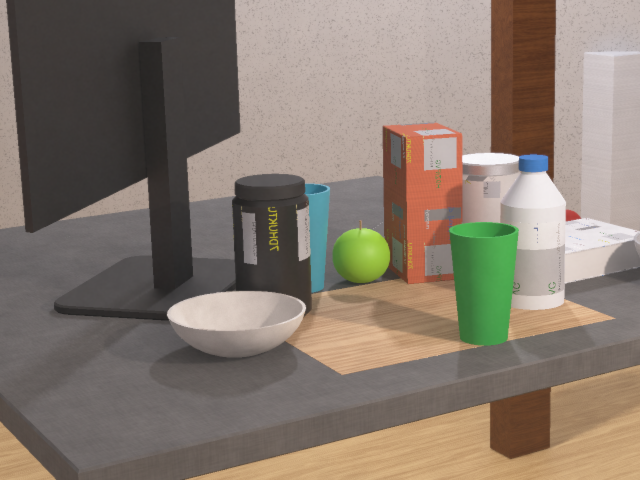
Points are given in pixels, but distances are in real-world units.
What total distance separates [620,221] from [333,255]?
2.632 m

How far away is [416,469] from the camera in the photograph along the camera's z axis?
315.4 cm

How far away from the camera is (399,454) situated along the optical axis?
10.647 feet

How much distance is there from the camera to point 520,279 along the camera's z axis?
135.9 cm

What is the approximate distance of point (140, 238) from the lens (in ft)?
5.656

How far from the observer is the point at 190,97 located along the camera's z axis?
153.6cm

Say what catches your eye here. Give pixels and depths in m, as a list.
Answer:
- cup [483, 279]: 1.232 m
- bowl [237, 317]: 1.313 m

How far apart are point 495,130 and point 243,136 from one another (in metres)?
1.263

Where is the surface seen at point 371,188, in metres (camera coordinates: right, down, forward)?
(0.079, -0.079, 2.000)

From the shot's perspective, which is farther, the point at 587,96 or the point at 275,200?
the point at 587,96

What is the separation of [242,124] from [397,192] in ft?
8.819

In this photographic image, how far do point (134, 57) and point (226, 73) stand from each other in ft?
0.928

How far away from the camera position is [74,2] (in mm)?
1241

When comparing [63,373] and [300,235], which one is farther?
[300,235]

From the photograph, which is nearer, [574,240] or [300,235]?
[300,235]

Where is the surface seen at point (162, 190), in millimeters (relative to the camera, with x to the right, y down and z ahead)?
(-170, -54, 1418)

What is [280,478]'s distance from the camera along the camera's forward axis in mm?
3126

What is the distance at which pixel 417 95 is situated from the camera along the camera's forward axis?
402.4 centimetres
